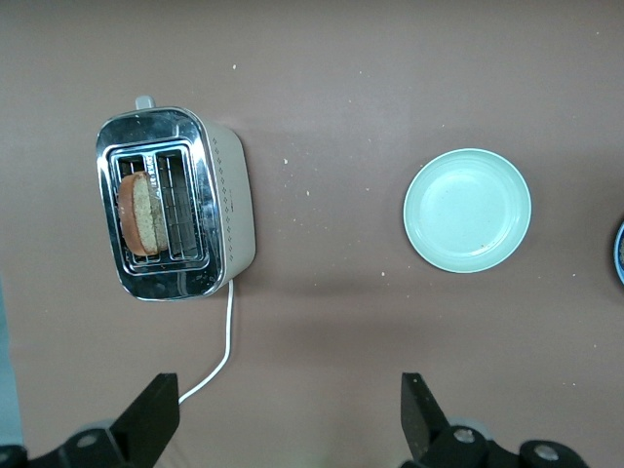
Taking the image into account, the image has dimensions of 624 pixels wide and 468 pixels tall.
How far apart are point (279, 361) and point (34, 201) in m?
0.540

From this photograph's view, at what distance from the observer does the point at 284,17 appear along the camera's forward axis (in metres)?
0.606

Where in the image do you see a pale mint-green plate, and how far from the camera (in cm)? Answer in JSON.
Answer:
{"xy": [468, 209], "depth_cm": 61.2}

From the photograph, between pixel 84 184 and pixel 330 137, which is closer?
pixel 330 137

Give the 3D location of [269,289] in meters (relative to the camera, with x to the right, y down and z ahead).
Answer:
(-0.081, 0.090, 0.671)

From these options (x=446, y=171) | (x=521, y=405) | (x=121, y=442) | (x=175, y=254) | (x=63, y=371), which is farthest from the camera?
(x=63, y=371)

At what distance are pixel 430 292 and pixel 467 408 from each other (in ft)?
0.728

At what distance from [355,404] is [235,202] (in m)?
0.424

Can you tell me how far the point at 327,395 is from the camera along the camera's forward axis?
689 millimetres

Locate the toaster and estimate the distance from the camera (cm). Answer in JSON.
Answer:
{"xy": [229, 209], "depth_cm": 52.2}

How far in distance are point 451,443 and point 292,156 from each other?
0.573m

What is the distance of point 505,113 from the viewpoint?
0.593 metres

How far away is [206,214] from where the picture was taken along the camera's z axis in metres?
0.476

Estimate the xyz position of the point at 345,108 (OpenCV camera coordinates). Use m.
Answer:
(0.049, -0.212, 0.616)

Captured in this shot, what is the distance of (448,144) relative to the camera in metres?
0.608

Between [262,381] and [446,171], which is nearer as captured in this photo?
[446,171]

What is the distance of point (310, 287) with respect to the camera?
0.663 m

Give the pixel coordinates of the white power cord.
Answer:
[228, 328]

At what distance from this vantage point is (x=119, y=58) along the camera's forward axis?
25.22 inches

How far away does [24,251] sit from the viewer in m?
0.709
